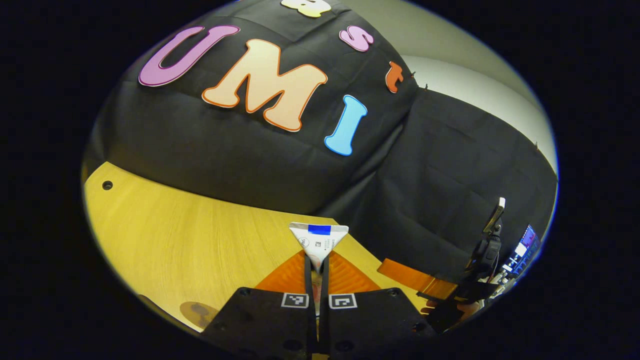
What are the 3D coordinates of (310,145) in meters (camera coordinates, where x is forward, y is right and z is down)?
(0.557, -0.037, -0.159)

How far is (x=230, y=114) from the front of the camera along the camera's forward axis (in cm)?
36.5

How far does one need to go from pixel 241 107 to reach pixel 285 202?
433 millimetres

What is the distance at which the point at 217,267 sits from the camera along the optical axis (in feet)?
0.78

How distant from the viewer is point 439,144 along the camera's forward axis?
66.0 centimetres

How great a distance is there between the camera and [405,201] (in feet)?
2.48

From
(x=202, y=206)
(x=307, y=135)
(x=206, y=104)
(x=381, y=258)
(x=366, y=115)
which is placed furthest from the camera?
(x=381, y=258)

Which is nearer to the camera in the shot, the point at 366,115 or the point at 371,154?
the point at 366,115

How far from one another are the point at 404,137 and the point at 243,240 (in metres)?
0.94

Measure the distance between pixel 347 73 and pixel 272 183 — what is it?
566mm

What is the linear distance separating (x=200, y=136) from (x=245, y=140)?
14.3cm

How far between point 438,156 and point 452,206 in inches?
11.91

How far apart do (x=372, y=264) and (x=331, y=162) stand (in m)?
0.49

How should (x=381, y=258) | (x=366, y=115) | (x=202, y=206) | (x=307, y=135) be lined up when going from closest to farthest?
(x=202, y=206), (x=307, y=135), (x=366, y=115), (x=381, y=258)

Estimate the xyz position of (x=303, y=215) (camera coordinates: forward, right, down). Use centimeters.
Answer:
(71.9, -8.0, 16.3)

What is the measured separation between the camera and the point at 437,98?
657mm

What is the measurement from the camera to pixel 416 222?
696 millimetres

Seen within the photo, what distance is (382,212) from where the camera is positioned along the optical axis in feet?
2.68

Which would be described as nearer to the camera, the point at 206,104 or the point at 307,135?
the point at 206,104

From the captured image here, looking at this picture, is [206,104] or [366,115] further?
[366,115]

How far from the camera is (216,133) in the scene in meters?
0.37

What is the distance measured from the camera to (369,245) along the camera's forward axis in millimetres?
833

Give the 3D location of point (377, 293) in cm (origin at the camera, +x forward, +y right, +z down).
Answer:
(6.3, 3.0, 6.6)
